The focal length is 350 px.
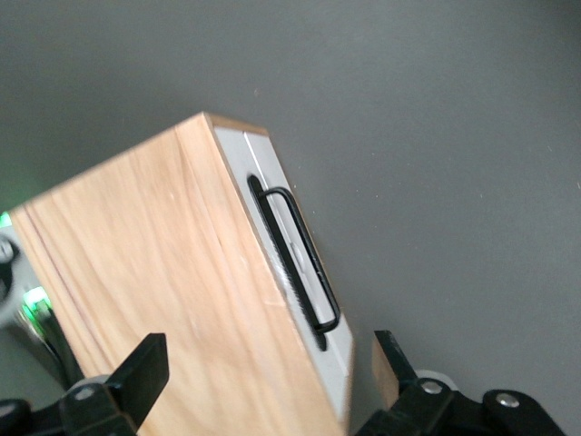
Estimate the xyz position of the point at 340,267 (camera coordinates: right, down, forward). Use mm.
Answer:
(72, 69, 530)

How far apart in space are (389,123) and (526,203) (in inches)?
8.23

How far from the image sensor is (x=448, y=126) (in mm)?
466

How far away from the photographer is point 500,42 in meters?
0.437

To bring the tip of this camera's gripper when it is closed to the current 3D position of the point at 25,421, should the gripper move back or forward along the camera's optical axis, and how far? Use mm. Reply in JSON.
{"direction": "back", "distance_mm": 67}

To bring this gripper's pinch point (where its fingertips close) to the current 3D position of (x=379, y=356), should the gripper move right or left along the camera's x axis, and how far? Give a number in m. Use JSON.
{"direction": "right", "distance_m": 0.044}

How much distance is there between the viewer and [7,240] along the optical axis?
54.3cm

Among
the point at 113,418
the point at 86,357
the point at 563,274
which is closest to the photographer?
the point at 113,418

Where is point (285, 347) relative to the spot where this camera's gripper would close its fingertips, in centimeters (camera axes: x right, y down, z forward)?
(0.3, 5.8, 17.2)

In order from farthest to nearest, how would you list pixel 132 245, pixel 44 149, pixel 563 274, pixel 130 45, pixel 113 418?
pixel 44 149
pixel 130 45
pixel 563 274
pixel 132 245
pixel 113 418

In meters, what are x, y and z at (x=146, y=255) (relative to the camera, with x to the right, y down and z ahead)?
(-0.147, 0.034, 0.352)

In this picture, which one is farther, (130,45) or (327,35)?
(130,45)

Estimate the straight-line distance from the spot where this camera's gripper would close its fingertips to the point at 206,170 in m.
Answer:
0.204

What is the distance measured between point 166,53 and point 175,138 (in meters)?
0.286

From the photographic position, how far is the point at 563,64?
0.427m

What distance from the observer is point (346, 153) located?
500 mm

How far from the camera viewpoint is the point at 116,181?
0.347 m

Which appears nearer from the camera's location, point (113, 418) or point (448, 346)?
point (113, 418)

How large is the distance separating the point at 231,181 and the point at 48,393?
25.66 inches

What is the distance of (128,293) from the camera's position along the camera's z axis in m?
0.366

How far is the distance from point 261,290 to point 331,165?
0.245m

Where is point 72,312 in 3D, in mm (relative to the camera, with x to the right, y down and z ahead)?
(-245, 101, 387)

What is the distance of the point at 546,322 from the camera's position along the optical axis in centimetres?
48.2

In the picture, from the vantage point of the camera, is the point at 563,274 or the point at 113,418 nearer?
the point at 113,418

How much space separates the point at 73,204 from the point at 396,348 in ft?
1.178

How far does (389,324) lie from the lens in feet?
1.735

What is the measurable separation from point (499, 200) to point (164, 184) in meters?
0.421
